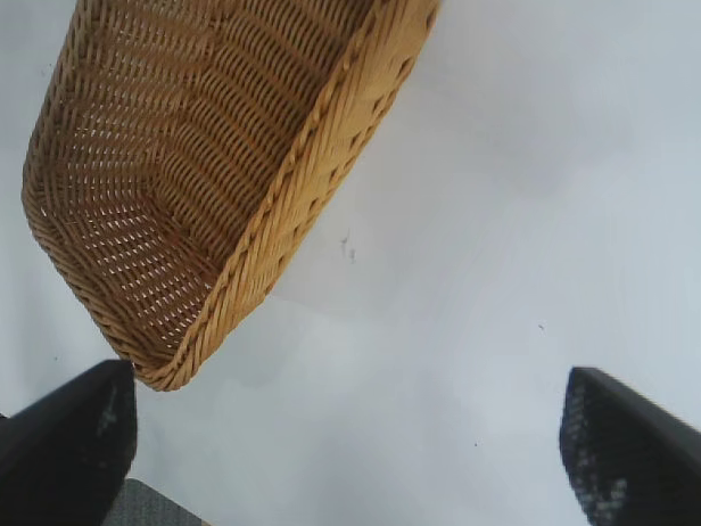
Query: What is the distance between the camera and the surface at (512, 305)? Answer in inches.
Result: 11.5 in
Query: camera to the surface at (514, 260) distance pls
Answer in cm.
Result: 28.9 cm
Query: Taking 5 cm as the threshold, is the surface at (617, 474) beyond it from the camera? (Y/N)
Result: Y
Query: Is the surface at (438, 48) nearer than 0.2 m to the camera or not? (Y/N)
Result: N
